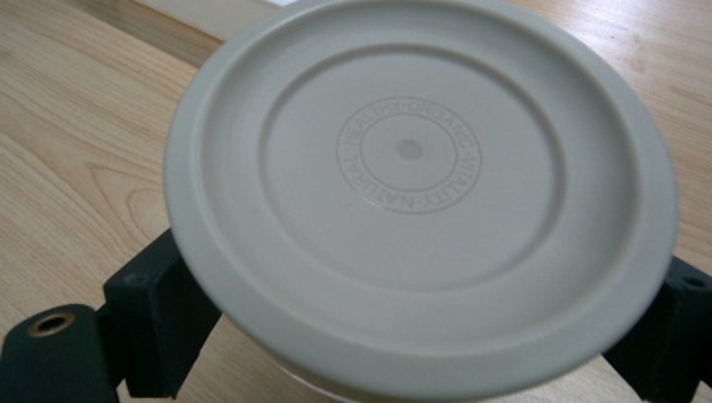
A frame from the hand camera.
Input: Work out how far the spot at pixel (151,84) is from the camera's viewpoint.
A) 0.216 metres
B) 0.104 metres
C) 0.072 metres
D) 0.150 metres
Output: A
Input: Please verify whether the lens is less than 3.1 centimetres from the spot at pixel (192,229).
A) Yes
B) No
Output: B
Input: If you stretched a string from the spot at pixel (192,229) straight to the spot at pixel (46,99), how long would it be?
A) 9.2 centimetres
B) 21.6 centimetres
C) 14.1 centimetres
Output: B
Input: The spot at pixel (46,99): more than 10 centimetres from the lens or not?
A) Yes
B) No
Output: A
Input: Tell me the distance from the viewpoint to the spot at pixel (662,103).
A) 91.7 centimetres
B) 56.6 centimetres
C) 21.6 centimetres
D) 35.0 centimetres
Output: C
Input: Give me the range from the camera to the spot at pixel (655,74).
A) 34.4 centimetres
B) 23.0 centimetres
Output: B
